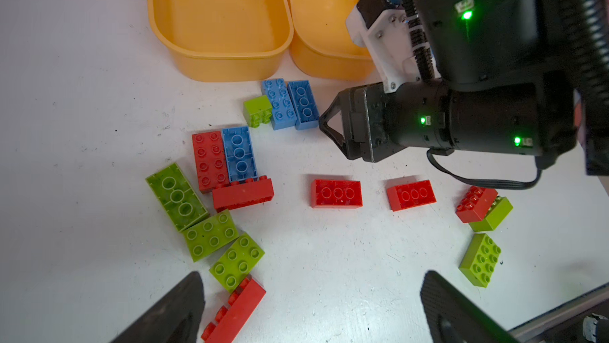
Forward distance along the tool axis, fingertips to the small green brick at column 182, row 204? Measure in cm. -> roughly 13.1 centimeters
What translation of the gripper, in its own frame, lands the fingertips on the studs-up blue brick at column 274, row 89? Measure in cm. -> left 5.0 centimeters / up 2.5 centimeters / forward 26.2 centimeters
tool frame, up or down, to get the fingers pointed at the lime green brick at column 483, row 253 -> down
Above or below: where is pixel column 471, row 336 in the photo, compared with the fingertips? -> below
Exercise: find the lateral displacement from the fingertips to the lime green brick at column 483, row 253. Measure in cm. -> right 24.8 centimeters
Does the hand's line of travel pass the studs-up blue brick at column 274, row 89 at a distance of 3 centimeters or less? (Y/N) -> N
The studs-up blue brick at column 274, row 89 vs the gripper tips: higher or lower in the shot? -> higher
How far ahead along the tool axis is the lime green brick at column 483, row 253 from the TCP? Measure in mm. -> roughly 168 millimeters
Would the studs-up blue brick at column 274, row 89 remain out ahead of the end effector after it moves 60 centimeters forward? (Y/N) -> N
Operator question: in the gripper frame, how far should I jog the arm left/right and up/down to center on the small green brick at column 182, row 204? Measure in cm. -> left 13.5 centimeters / down 6.0 centimeters
